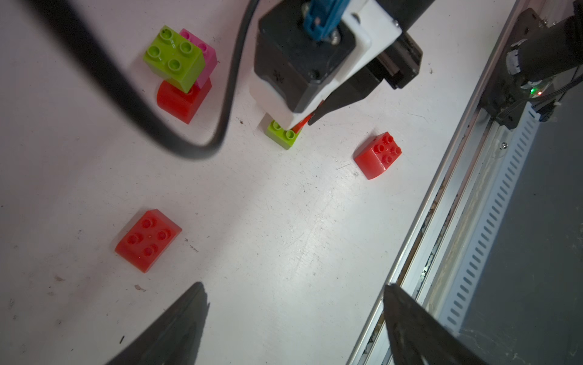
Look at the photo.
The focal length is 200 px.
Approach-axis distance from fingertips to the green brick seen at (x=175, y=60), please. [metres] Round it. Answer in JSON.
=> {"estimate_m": 0.12}
